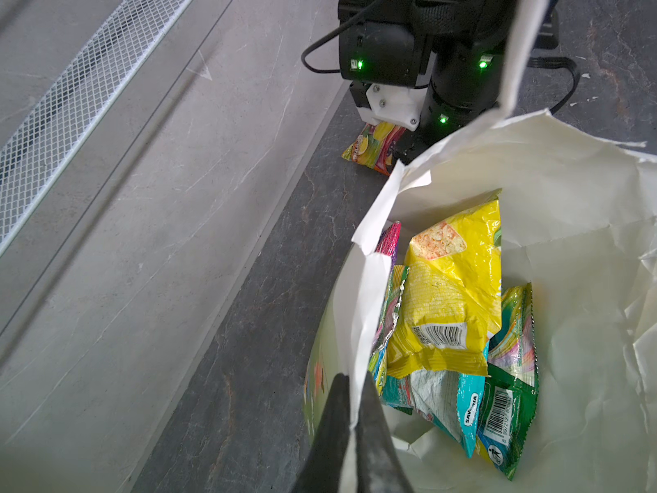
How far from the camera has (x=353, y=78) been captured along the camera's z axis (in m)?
0.20

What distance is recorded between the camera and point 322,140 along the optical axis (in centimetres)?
52.4

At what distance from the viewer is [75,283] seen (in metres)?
0.35

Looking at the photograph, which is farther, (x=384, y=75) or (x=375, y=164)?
(x=375, y=164)

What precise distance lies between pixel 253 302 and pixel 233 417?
152 mm

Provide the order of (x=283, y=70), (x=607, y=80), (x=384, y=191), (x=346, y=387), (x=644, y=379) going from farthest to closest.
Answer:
(x=283, y=70)
(x=607, y=80)
(x=644, y=379)
(x=384, y=191)
(x=346, y=387)

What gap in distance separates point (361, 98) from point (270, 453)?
0.41 metres

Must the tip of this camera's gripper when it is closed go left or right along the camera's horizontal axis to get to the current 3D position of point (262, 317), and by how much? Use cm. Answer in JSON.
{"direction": "left", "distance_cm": 11.1}

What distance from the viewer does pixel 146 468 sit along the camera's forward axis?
460 mm

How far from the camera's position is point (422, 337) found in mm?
178

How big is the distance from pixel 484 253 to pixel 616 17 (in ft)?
1.56

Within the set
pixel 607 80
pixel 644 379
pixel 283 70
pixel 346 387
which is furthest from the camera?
pixel 283 70

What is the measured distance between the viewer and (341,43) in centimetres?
18.6

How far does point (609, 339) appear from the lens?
18.8 cm

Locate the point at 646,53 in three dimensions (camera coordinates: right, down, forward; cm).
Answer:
(41.4, -23.5, 31.1)

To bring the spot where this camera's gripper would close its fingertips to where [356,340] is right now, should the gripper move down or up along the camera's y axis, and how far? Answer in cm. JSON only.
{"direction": "up", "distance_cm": 2.1}

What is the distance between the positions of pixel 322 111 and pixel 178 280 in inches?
15.34

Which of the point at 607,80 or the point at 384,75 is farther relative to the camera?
the point at 607,80

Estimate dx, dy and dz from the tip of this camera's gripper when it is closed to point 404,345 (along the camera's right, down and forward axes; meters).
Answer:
(0.042, 0.015, 0.086)

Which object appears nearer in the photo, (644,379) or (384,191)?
(384,191)

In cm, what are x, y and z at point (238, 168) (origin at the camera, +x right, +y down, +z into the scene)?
(-14.4, -12.0, 46.0)

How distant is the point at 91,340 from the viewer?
0.38 metres

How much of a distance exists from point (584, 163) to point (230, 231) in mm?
460

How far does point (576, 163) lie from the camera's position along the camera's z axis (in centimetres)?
14.0

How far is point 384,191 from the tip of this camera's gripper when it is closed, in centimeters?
7.6

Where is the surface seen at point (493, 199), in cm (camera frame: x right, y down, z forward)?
(11.0, -2.9, 17.3)

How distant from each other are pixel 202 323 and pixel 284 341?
0.538 feet
